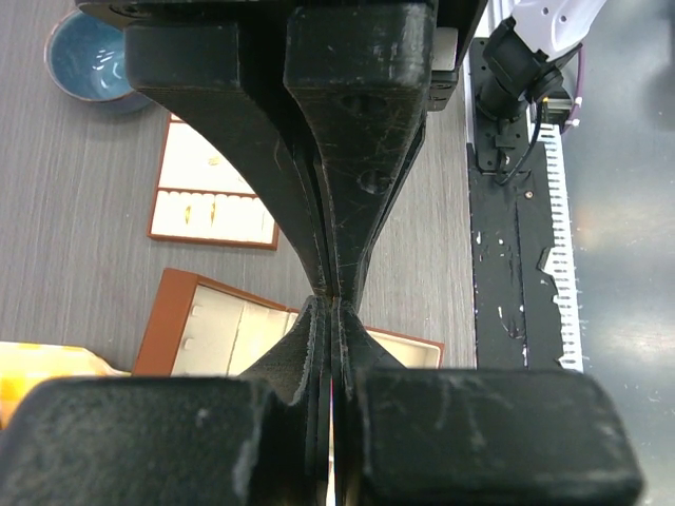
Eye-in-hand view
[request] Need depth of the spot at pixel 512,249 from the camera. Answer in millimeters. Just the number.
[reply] 522
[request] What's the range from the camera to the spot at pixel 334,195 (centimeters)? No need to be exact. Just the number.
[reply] 11
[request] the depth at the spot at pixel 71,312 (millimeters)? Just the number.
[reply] 494
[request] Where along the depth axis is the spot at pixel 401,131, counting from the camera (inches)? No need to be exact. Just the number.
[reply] 3
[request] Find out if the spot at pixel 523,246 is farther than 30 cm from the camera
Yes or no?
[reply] yes
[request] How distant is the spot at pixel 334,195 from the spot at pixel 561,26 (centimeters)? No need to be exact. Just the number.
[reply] 39
